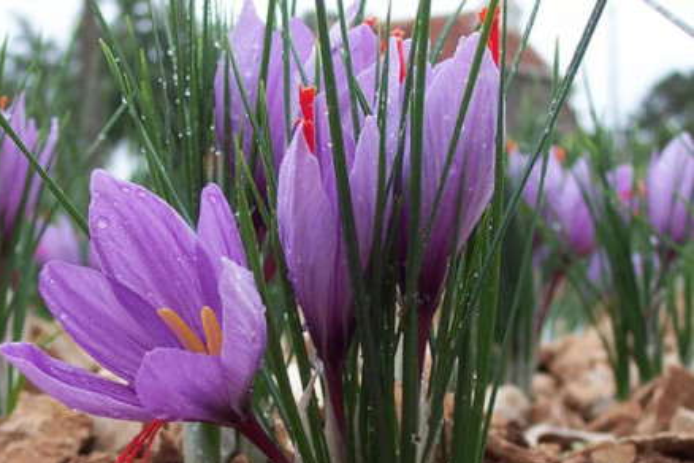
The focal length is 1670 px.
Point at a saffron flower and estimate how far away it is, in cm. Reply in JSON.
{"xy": [154, 327], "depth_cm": 22.0}
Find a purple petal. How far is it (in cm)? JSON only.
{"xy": [465, 157], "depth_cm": 22.0}
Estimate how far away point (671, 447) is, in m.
0.318
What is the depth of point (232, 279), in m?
0.205
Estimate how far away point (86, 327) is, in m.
0.219
